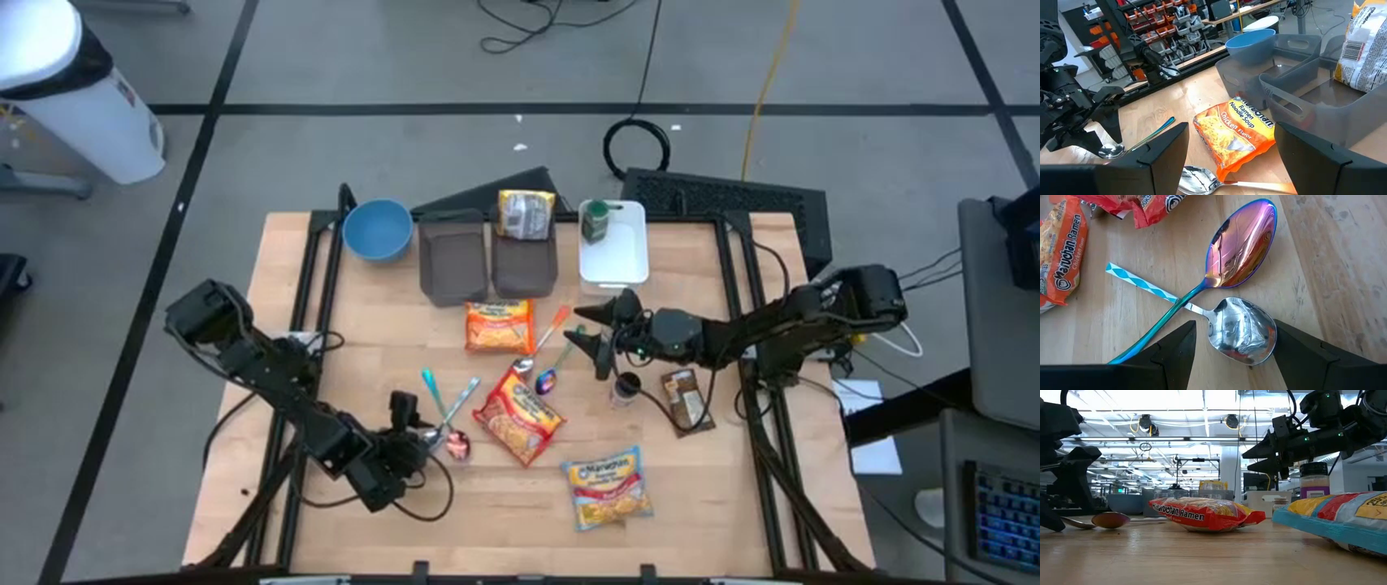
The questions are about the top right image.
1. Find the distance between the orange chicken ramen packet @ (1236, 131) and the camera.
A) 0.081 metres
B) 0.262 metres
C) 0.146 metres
B)
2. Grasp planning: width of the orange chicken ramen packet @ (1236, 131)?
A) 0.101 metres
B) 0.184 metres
A)
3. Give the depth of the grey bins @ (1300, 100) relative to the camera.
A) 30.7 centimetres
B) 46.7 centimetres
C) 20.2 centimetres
C)
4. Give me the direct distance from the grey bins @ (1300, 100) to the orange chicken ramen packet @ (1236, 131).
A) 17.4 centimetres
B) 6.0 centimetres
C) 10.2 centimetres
C)
